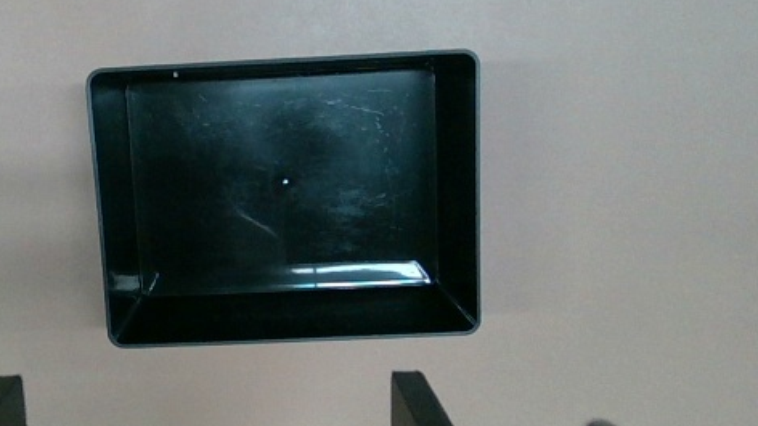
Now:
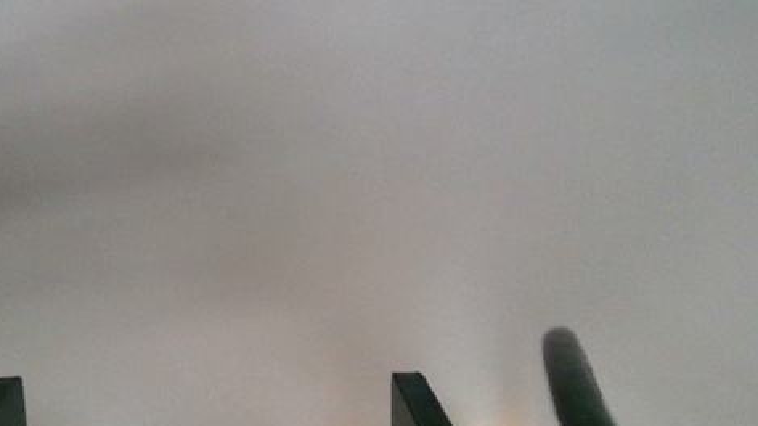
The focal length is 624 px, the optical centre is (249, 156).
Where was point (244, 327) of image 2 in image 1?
[89, 411]
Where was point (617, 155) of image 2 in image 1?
hidden
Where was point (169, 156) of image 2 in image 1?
[45, 217]
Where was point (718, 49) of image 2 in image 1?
[574, 206]
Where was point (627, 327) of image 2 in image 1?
out of view
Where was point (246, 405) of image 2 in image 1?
out of view
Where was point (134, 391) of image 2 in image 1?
out of view
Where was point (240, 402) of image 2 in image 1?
out of view
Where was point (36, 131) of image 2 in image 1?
out of view
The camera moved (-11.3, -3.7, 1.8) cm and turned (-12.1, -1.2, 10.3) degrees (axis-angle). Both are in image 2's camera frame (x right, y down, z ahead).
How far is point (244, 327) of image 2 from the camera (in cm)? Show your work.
In image 1: (89, 411)
Lens distortion: small
With the camera's turn undone = (89, 411) rotated by (12.1, 1.2, -10.3) degrees = (146, 288)
Parallax in x = 146 − 244 = -98 px
Pixels from centre = 146 − 249 = -103 px
Depth = (focal length × move right − pixels from centre × move ahead) ÷ parallax = (624 × (-11.3) − (-103) × 1.8) ÷ (-98) = (-7051.2 − (-185.4)) ÷ (-98) = -6865.8 ÷ (-98) = 70.1 cm
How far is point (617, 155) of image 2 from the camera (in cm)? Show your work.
In image 1: hidden, so can't triangulate
Depth ≈ 61.4 cm
